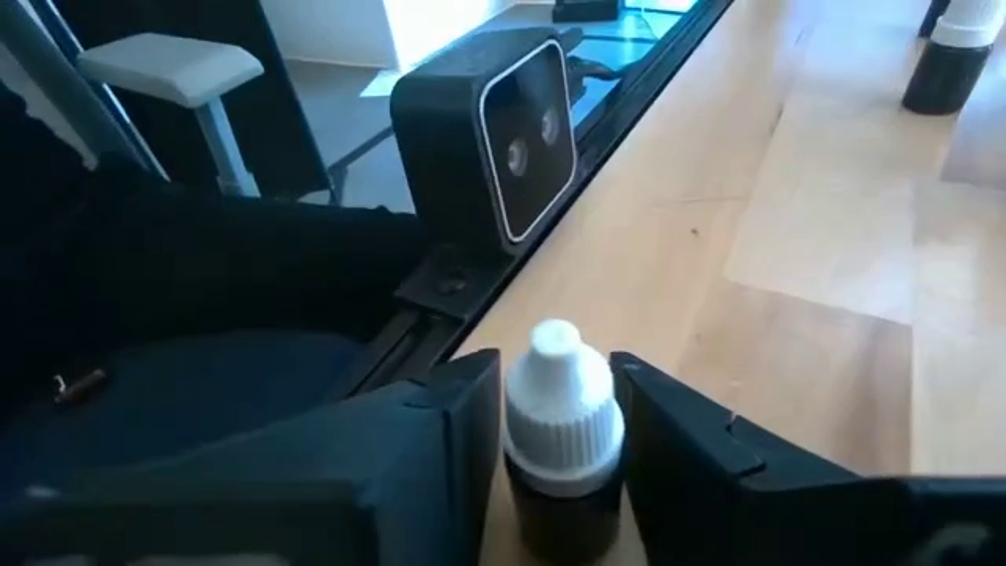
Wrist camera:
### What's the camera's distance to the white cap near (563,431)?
0.065 m.

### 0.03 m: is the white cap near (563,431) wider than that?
No.

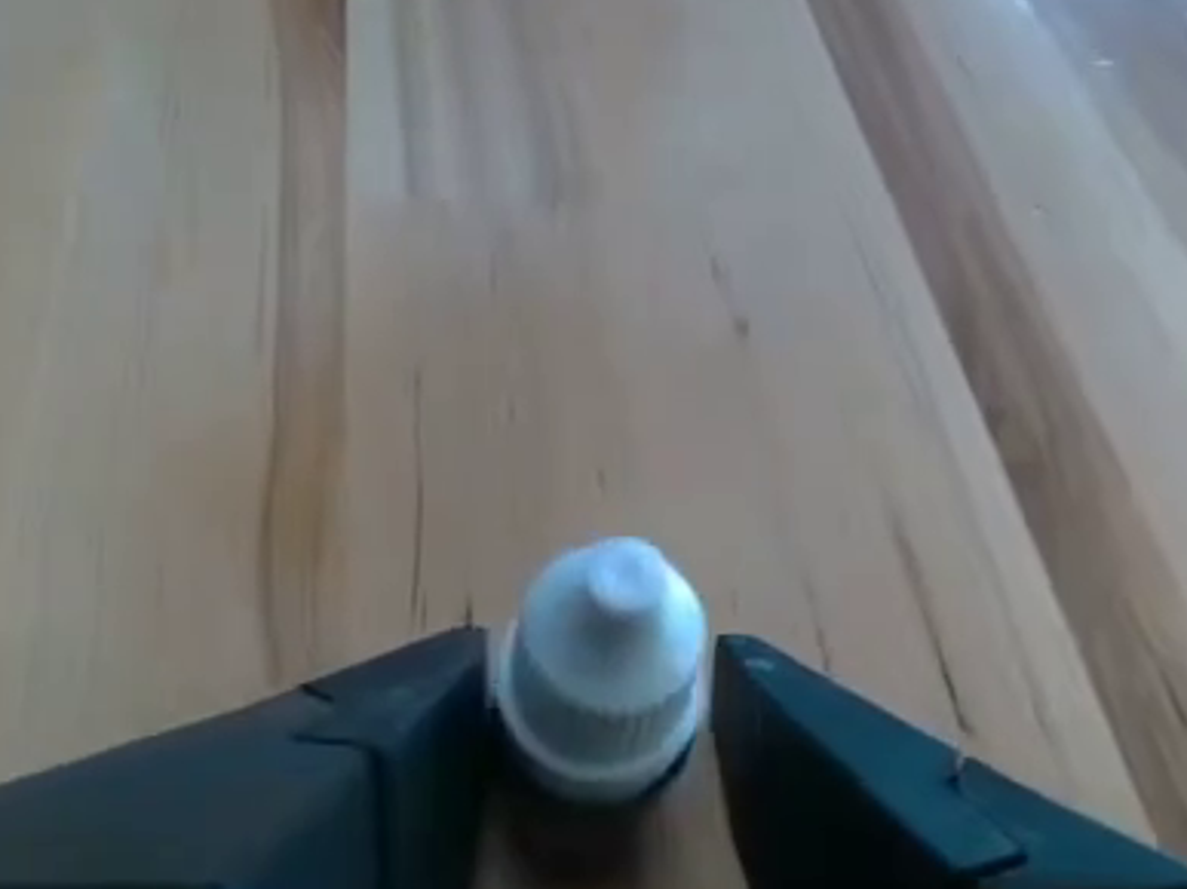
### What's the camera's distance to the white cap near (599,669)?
0.071 m.

